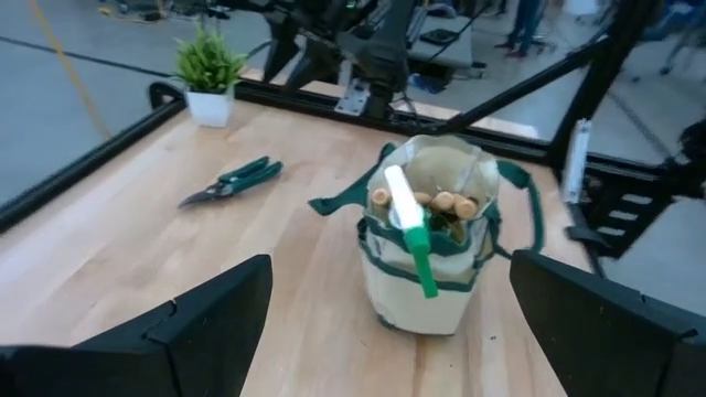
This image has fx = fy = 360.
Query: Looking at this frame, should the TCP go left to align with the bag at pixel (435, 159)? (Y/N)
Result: N.
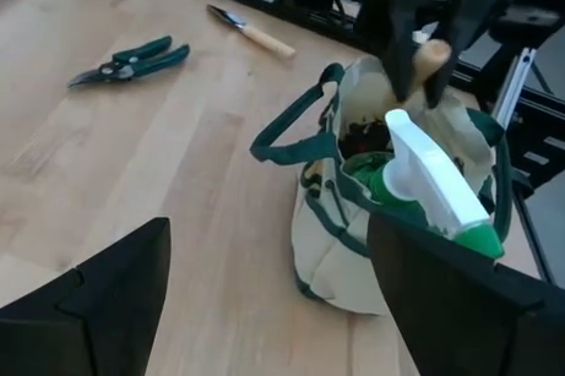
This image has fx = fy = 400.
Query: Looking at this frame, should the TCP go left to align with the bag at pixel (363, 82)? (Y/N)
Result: N.
